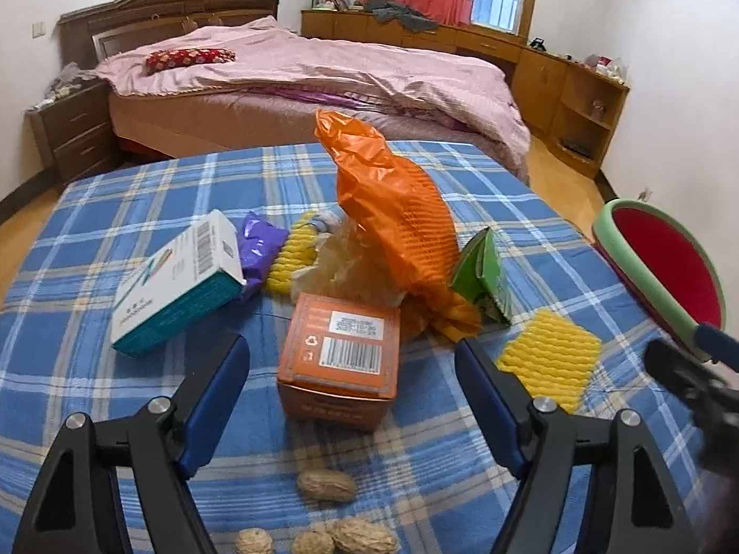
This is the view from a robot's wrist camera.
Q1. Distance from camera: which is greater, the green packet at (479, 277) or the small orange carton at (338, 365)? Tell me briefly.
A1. It would be the green packet.

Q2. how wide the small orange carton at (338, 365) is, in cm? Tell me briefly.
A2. Best guess: 4.3 centimetres.

